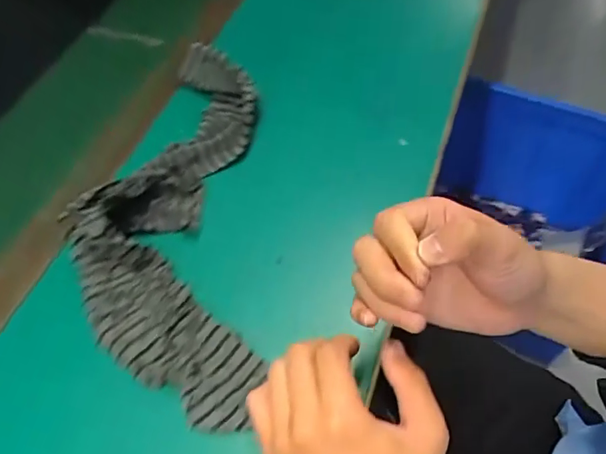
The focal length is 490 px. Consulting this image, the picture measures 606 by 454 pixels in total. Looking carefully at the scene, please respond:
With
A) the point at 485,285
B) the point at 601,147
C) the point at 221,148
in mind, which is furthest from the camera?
the point at 601,147

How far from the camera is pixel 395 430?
282 mm

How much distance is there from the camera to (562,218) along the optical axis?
1265mm

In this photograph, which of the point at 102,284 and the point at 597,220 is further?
the point at 597,220

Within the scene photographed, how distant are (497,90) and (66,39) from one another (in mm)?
827

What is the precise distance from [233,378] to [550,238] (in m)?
1.03

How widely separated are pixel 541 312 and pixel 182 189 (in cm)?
32.3

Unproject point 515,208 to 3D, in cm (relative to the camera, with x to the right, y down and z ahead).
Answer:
(55.1, -4.9, 127.7)

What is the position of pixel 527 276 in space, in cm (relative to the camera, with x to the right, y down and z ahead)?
(12.9, 2.9, 28.4)

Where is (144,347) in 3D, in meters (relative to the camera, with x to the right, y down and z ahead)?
(-0.122, 0.093, 0.380)

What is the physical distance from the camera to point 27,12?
85.0 centimetres

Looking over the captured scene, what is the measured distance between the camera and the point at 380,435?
27.7cm

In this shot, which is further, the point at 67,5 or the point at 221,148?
the point at 67,5

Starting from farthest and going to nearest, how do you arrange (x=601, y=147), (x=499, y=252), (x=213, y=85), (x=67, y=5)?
(x=601, y=147) > (x=67, y=5) > (x=213, y=85) > (x=499, y=252)

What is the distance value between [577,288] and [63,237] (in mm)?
431

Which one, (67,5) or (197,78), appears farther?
(67,5)

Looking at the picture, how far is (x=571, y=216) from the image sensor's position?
4.108 feet

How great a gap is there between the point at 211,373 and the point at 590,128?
952 millimetres

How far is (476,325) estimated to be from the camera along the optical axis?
12.73 inches

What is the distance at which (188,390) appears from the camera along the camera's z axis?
0.36 meters

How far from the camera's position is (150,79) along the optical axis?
2.176 feet

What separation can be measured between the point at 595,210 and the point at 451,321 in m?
1.11

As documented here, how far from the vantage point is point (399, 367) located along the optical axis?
29.8cm
